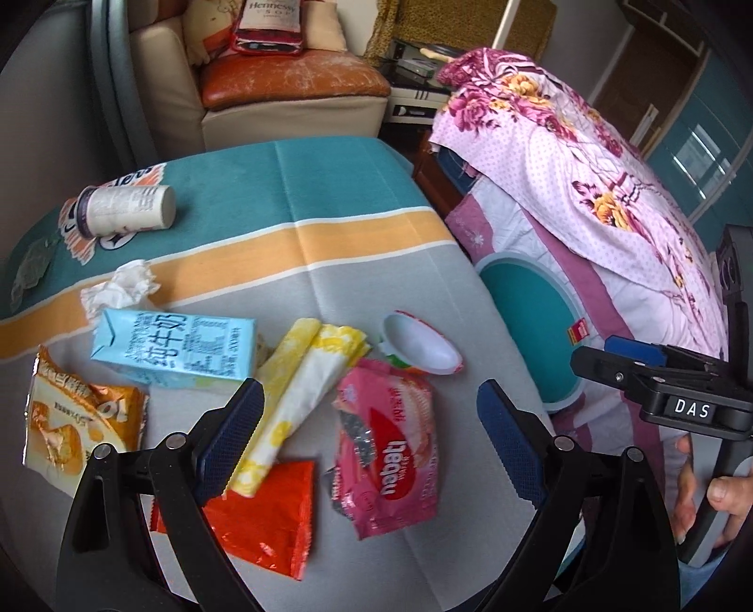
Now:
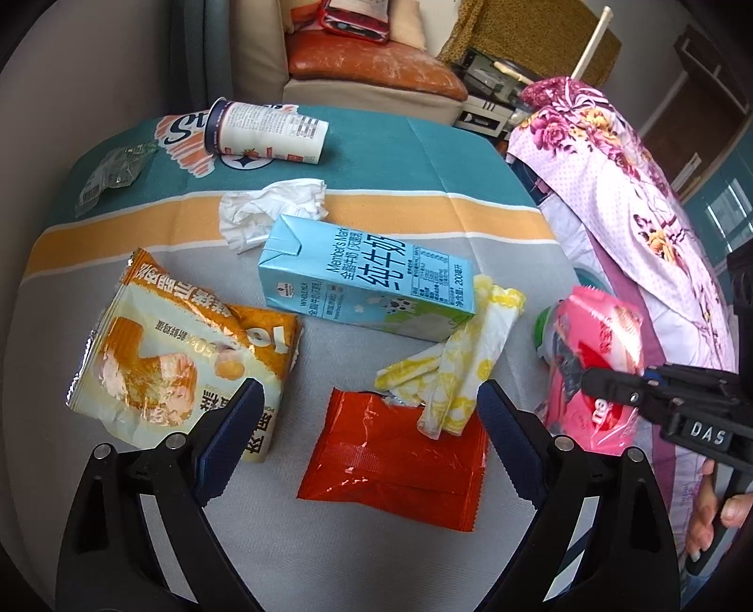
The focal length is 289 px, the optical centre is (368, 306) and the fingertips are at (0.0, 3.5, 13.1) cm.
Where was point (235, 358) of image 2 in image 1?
[96, 426]
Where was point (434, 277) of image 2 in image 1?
[208, 348]
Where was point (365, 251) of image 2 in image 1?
[151, 334]
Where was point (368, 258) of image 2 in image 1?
[152, 341]
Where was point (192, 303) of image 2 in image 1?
[66, 389]
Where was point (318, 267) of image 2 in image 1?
[120, 355]
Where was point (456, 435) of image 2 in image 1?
[248, 497]
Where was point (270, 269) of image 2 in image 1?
[97, 360]
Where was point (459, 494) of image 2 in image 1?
[282, 545]
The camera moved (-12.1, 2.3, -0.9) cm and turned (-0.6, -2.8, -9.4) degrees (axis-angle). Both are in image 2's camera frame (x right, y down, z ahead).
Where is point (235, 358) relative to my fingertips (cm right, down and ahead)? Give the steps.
In image 1: (96, 426)
Lens distortion: too large to triangulate
Depth by eye ≈ 13.4 cm
Right of the camera ≈ -6.7 cm
Down from the camera ≈ 2.6 cm
From the fingertips = (right, down, depth) - fingertips = (-6.7, 2.6, 13.4) - (0.0, 3.5, 13.1) = (-6.7, -0.9, 0.3) cm
Between the fingers? no
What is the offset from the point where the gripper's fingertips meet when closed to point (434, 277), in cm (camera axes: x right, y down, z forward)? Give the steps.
In image 1: (208, 348)
Lens distortion: too large to triangulate
Depth by eye ≈ 15.6 cm
Right of the camera = (x - centre x) * depth / focal length = (434 - 368) * 15.6 / 289 = 3.6 cm
Down from the camera = (y - centre y) * depth / focal length = (277 - 306) * 15.6 / 289 = -1.6 cm
From the fingertips = (right, down, depth) - fingertips = (3.6, -1.6, 15.6) - (0.0, 3.5, 13.1) = (3.6, -5.1, 2.5) cm
Between the fingers? no
